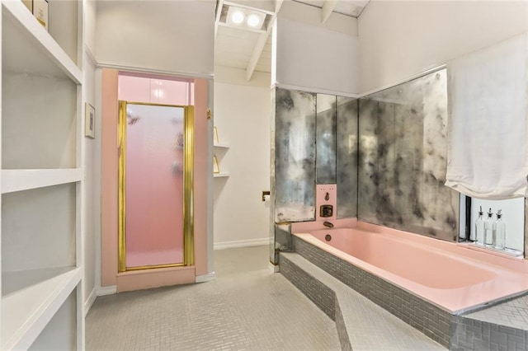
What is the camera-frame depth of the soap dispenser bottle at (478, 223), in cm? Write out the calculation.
Opposite edges: (481, 205), (479, 244)
Real size parallel to the image plane ≈ 31.1 cm
Apparent size = sqrt((481 - 479)^2 + (244 - 205)^2) = 39 px
Focal length ≈ 270 px
Depth = focal length * real size / apparent size = 270 * 31.1 / 39 = 215.3 cm
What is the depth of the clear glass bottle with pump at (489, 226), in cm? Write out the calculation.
Opposite edges: (489, 207), (489, 245)
Real size parallel to the image plane ≈ 29.7 cm
Apparent size = 245 - 207 = 38 px
Depth = focal length * real size / apparent size = 270 * 29.7 / 38 = 211.0 cm
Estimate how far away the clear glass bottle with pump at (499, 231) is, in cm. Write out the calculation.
Opposite edges: (499, 209), (499, 249)
Real size parallel to the image plane ≈ 30.4 cm
Apparent size = 249 - 209 = 40 px
Depth = focal length * real size / apparent size = 270 * 30.4 / 40 = 205.2 cm
